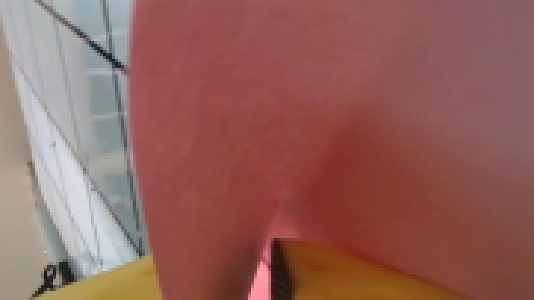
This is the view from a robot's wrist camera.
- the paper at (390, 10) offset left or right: 2.0 cm right
